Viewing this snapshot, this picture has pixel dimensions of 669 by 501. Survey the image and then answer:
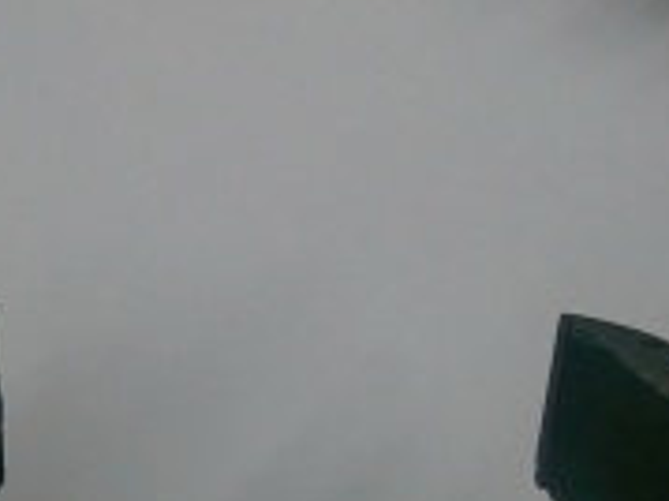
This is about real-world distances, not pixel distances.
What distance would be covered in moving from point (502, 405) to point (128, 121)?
13.9cm

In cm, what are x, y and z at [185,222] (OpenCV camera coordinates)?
(-4.3, -0.8, 22.8)

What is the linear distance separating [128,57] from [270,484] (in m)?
0.159

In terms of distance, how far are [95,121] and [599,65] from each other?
184mm

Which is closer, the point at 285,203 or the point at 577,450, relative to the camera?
the point at 577,450

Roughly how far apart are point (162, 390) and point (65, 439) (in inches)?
1.03

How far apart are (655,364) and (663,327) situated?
0.516 ft

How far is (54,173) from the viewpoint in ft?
0.757

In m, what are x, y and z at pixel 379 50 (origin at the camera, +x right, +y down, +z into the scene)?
(0.014, -0.070, 0.300)

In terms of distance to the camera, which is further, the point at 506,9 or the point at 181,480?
the point at 506,9

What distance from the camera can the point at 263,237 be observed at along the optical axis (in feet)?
0.757

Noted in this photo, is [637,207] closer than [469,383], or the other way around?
[469,383]

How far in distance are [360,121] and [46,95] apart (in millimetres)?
101

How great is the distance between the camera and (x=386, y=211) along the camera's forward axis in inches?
9.72

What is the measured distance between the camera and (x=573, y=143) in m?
0.284

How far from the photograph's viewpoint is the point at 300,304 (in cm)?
21.7

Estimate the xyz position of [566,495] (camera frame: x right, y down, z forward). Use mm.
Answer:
(26, 28, 97)

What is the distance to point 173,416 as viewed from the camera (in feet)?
0.614

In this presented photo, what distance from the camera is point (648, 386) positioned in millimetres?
87

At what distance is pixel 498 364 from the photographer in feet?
0.714

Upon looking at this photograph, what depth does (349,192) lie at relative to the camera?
9.79 inches

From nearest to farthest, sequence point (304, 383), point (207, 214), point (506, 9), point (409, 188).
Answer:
point (304, 383) < point (207, 214) < point (409, 188) < point (506, 9)

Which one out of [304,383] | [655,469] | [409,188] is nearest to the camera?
[655,469]
